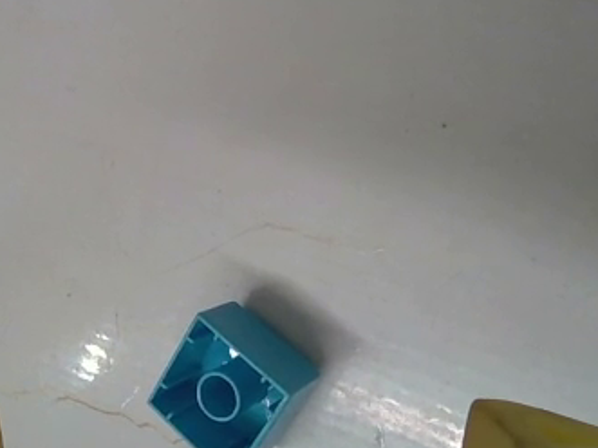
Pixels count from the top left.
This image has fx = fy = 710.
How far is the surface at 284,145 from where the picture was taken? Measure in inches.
About 7.6 inches from the camera.
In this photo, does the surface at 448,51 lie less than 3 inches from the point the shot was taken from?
no
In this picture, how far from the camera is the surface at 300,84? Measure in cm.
The camera is 18.9 centimetres from the surface at 300,84.
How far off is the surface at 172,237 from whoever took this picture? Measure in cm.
Roughly 21.1 centimetres.
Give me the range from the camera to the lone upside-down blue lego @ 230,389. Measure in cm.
Its depth is about 18.9 centimetres.
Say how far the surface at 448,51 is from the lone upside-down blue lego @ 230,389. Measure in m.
Estimated: 0.102 metres.
